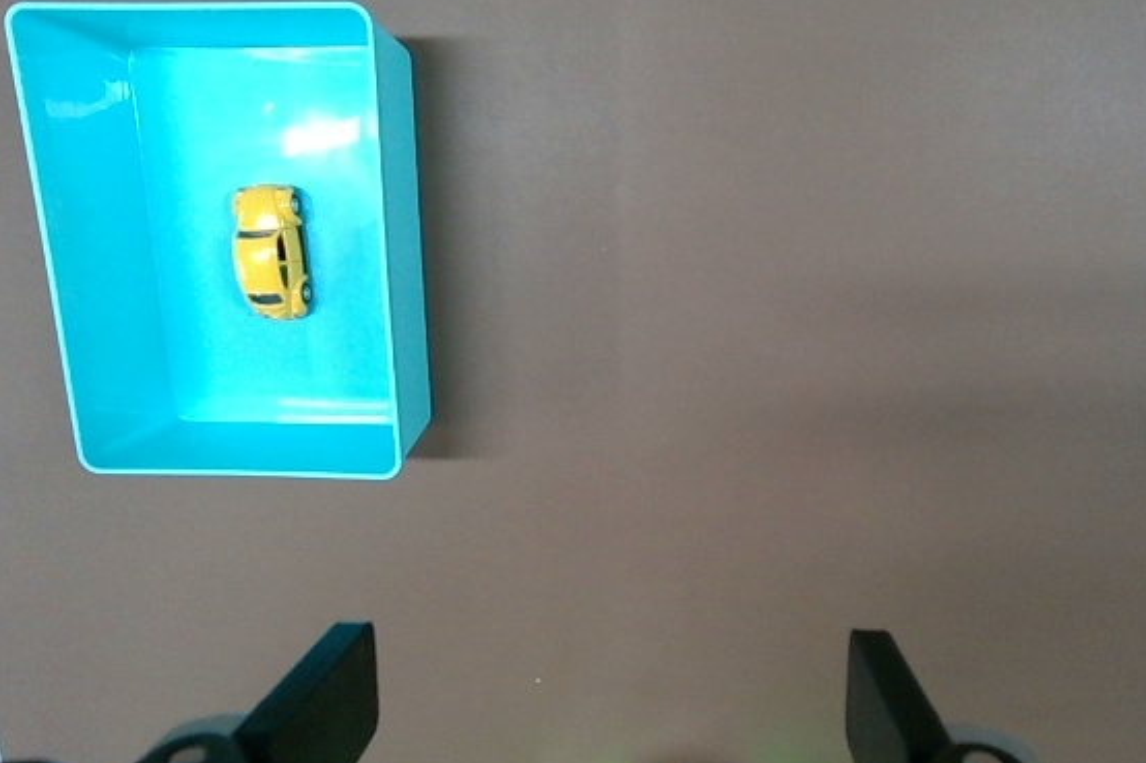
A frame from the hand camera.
How much length does the yellow beetle car have (centimetres)? 10.4
Find the distance between the yellow beetle car @ [269, 238] and the turquoise bin @ [168, 106]. (Unit: centimetres) 13.7
